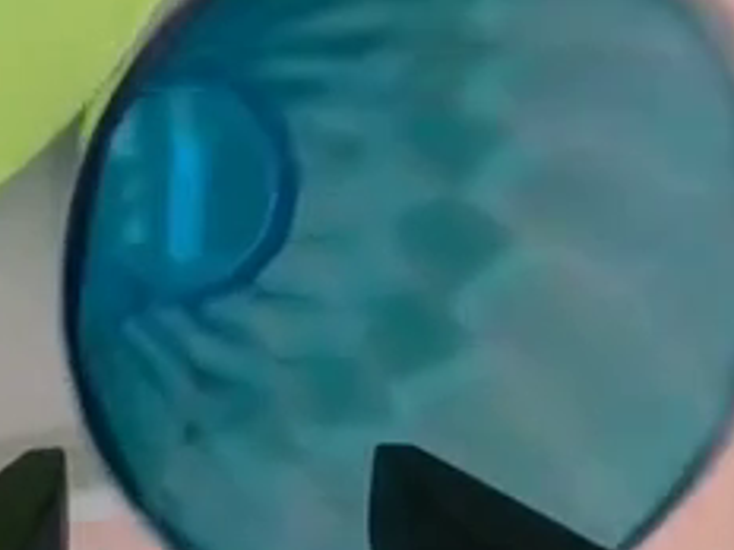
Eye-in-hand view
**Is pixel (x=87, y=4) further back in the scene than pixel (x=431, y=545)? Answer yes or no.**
Yes.

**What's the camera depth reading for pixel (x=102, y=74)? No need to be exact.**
Approximately 0.24 metres.

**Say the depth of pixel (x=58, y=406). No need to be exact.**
Approximately 0.27 metres.

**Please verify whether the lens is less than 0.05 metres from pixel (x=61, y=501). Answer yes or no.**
No.

